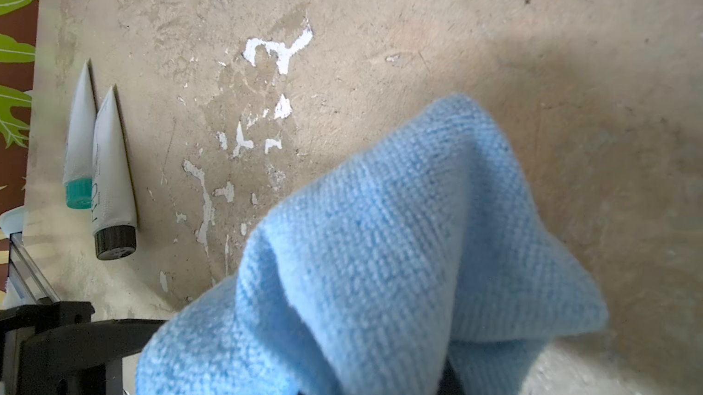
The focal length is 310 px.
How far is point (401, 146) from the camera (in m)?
0.079
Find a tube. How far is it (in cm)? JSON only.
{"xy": [115, 218], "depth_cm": 27.1}
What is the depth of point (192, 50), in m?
0.247
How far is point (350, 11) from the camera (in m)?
0.166
